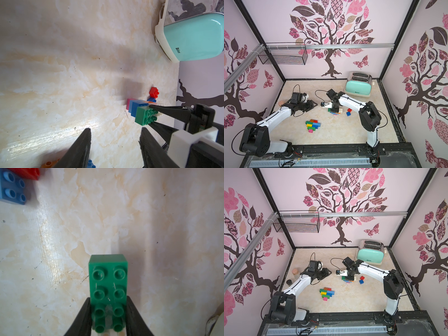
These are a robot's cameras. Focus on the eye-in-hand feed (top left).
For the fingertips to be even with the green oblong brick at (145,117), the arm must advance 83 millimetres.
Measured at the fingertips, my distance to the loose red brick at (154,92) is 305 millimetres.
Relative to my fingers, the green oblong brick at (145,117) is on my right.
